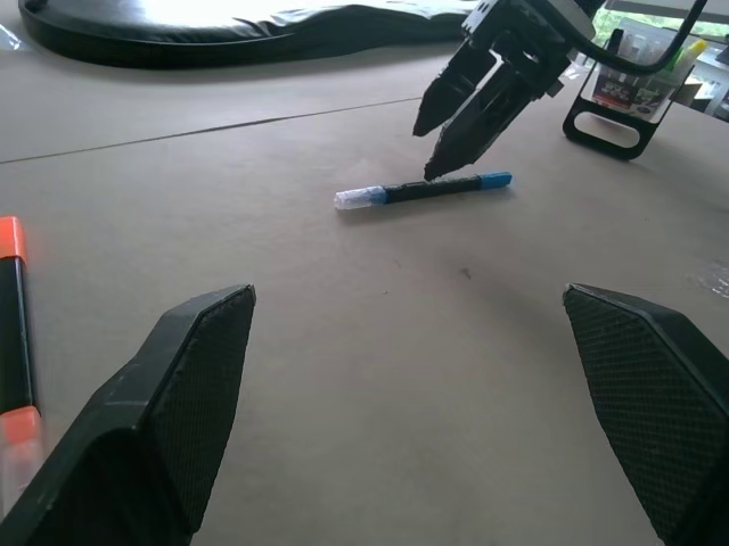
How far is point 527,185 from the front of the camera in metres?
0.33

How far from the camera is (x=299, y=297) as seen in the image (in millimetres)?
208

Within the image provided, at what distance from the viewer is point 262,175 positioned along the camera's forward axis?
281 millimetres

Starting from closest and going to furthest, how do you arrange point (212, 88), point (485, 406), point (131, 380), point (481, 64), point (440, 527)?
point (131, 380) → point (440, 527) → point (485, 406) → point (481, 64) → point (212, 88)

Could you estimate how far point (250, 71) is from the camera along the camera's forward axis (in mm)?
409

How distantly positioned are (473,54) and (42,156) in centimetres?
26.7

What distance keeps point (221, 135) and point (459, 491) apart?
0.877 feet

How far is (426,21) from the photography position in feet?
1.82

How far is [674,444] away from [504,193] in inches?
10.63

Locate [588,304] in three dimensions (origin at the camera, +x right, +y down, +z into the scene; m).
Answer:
(0.047, 0.005, 0.094)

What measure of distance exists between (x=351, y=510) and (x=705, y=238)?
0.32 metres

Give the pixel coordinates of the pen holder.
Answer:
(621,96)

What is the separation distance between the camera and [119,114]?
12.20 inches

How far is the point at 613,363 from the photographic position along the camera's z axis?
0.08 m

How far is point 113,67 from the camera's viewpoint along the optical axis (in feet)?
1.20

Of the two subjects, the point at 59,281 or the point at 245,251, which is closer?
the point at 59,281

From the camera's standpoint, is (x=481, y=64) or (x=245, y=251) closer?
(x=245, y=251)

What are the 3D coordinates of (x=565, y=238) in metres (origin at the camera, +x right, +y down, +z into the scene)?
(0.128, -0.026, 0.285)
